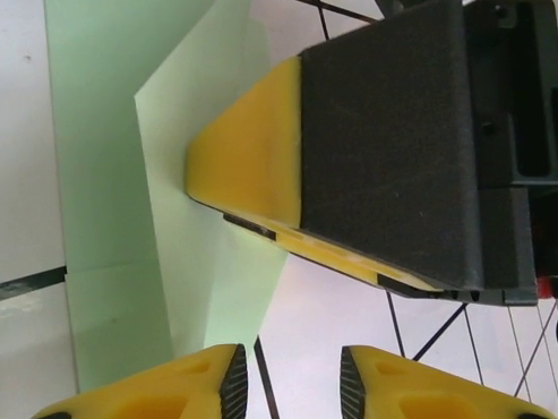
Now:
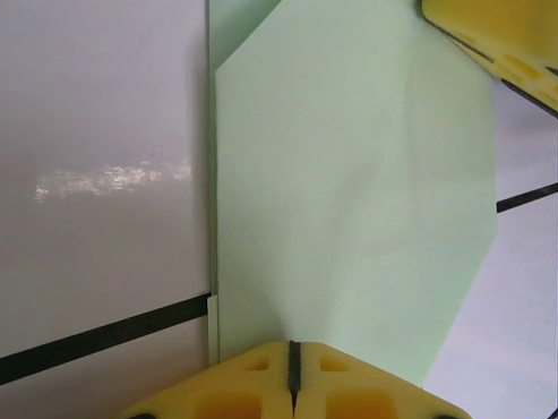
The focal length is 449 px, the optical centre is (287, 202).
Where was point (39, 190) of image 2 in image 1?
out of view
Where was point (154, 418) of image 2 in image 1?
on the gripper
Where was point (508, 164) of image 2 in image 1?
hidden
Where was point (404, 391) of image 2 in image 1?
on the gripper
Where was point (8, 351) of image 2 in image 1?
out of view
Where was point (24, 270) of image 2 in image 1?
out of view
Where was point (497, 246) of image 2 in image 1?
hidden
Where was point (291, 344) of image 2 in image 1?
on the gripper
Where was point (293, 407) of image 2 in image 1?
on the gripper
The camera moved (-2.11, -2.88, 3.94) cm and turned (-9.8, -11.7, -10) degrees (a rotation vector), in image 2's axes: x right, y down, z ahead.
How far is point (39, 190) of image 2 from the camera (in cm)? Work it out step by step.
Match in image 1: out of view, so can't triangulate
Depth by eye ≈ 6.5 cm
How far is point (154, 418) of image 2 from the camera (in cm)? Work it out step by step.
Match in image 1: it moves with the camera, so can't triangulate
Depth by eye ≈ 6.4 cm
